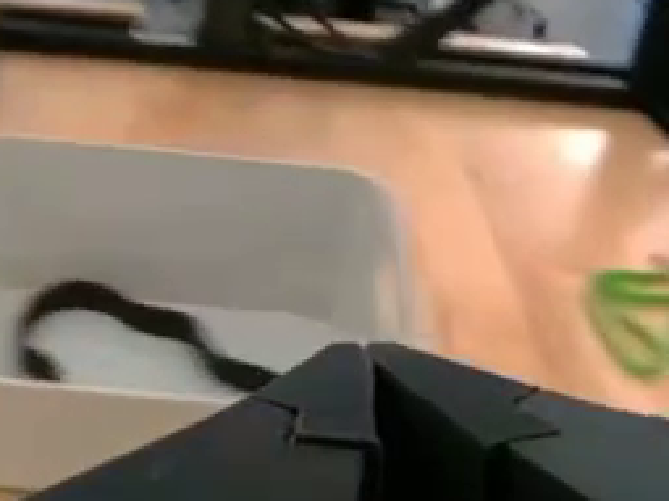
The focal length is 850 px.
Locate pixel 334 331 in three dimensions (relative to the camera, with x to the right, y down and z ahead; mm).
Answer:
(-1, 39, 409)

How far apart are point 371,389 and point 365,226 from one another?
292 mm

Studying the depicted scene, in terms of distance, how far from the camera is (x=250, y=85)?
686 millimetres

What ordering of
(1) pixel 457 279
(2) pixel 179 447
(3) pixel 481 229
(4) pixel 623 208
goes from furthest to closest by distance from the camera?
1. (4) pixel 623 208
2. (3) pixel 481 229
3. (1) pixel 457 279
4. (2) pixel 179 447

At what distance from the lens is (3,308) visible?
38.4 cm

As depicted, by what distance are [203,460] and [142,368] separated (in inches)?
12.53

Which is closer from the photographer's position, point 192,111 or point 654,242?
point 654,242

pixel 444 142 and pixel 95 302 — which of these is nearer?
pixel 95 302

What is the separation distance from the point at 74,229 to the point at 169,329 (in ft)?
0.209

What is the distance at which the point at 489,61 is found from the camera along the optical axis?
75.8cm

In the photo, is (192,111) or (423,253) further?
(192,111)

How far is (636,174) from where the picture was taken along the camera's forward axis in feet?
2.062

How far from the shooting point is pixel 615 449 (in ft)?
0.209

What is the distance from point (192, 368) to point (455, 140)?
335 mm

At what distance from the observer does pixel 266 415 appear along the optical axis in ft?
0.253

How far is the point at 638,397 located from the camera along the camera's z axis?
404 mm

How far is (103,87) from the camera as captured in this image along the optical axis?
64.3 centimetres

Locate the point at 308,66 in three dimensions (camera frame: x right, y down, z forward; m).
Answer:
(-0.023, -0.154, 0.710)

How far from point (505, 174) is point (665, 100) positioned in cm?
21.6

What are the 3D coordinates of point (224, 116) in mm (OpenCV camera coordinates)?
(-83, -100, 627)

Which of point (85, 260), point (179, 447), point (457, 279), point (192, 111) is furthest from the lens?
point (192, 111)

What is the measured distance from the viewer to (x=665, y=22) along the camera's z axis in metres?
0.712

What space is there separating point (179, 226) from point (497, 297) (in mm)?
177
